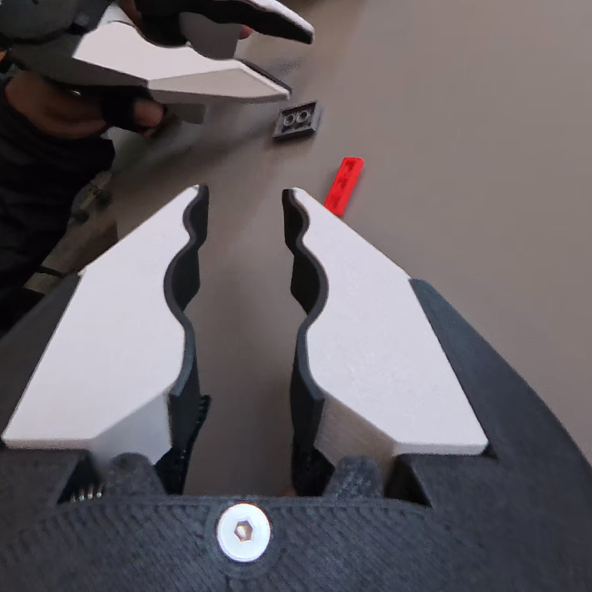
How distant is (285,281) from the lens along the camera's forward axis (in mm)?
183

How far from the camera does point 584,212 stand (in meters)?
0.126

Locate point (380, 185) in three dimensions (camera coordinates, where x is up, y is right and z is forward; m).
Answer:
(0.044, 0.031, 0.167)

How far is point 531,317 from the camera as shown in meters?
0.128

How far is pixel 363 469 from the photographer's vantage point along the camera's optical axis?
0.066 meters

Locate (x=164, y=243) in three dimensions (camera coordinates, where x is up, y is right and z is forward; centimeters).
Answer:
(1.3, -3.2, 10.0)

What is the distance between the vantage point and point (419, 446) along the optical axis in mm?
71

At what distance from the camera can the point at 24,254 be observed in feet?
1.016

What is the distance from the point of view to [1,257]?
302 millimetres

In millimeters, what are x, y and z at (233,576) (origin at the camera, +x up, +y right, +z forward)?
(-29, -7, 52)

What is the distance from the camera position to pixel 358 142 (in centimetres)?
18.0

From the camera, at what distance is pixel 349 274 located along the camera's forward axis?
0.099 metres

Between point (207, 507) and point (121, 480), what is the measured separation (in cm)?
1.3
